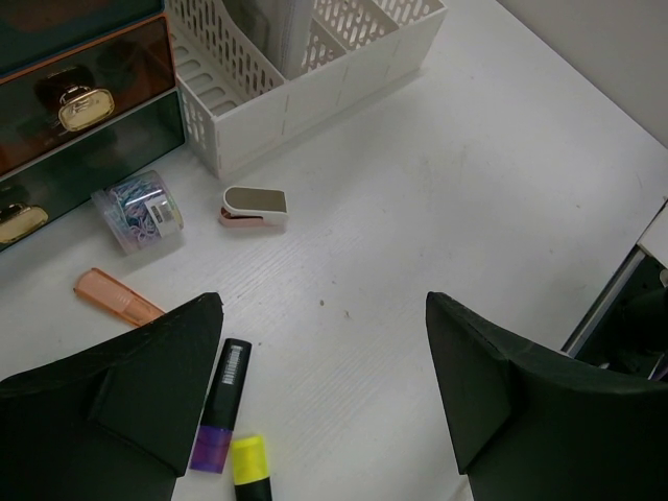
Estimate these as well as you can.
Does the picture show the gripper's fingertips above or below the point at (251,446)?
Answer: above
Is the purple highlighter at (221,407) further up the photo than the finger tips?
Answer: no
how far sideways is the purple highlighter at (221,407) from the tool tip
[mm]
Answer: left 87 mm
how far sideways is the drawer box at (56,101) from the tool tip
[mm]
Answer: left 186 mm
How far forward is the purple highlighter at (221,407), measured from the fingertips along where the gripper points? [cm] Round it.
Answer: approx. 3 cm
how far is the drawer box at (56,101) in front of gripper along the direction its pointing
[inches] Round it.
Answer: approx. 7 in
